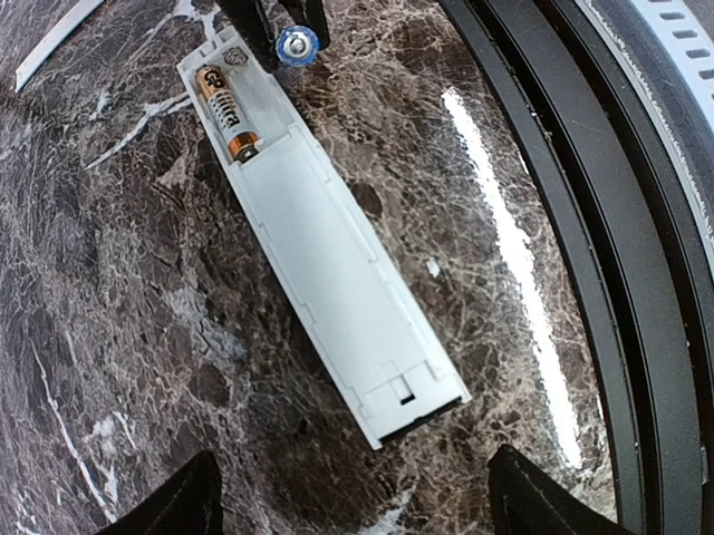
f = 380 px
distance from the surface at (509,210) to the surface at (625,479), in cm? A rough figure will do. 10 cm.
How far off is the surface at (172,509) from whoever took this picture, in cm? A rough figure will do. 6 cm.
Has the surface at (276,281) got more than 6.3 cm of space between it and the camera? Yep.
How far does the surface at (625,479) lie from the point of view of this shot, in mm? 94 mm.
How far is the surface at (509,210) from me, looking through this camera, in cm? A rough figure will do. 11 cm.
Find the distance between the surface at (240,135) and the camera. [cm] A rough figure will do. 11 cm.
